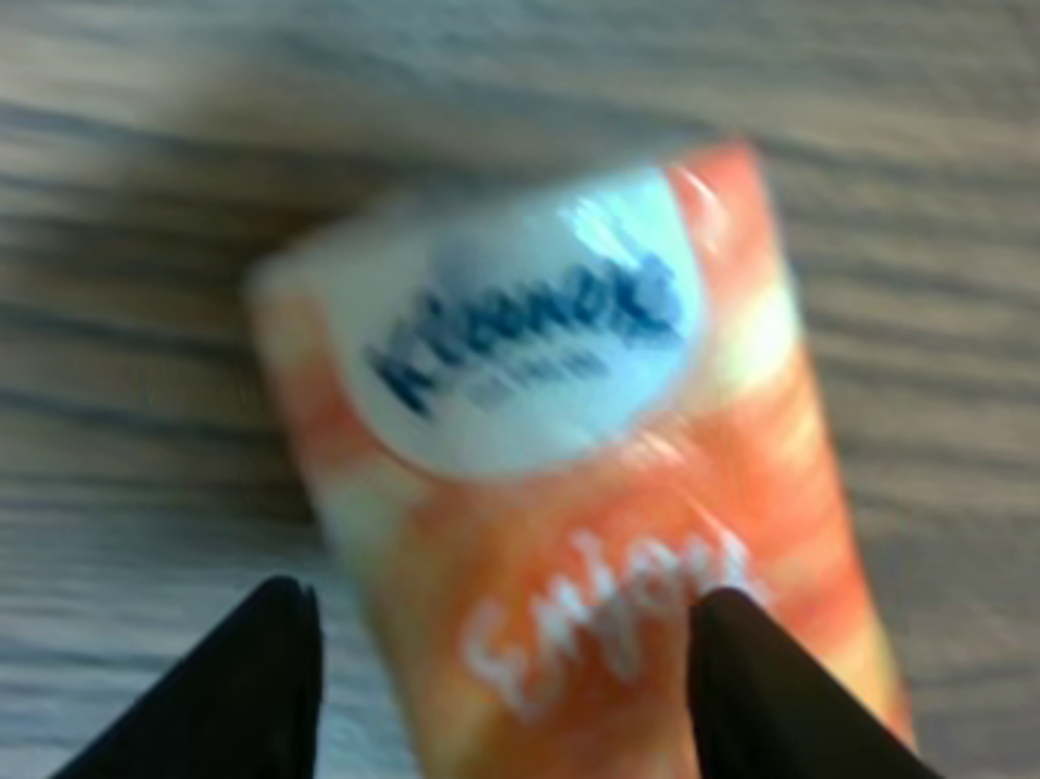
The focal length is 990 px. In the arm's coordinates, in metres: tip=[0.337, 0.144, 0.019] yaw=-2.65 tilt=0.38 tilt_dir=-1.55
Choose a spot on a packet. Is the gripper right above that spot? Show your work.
Packet: at (533, 348)
Spot straight below the gripper: (513, 635)
Gap right in the image ≈ 0.001 m
Gap up in the image ≈ 0.029 m
Image right, in the arm's axes = (cos(yaw), sin(yaw)) = (cos(-2.65), sin(-2.65)) = (-0.882, -0.472)
Image up, in the arm's axes = (-sin(yaw), cos(yaw)) = (0.472, -0.882)
Move = gap right × image right + gap up × image up = 0.001 × (-0.882, -0.472) + 0.029 × (0.472, -0.882) = (0.013, -0.026) m
New position = tip + move = (0.337, 0.144) + (0.013, -0.026) = (0.350, 0.118) m
Distance to move = √(0.013² + (-0.026)²) = 0.029 m
Lined up (within 0.02 m)? 0.029 ≥ 0.02, so no
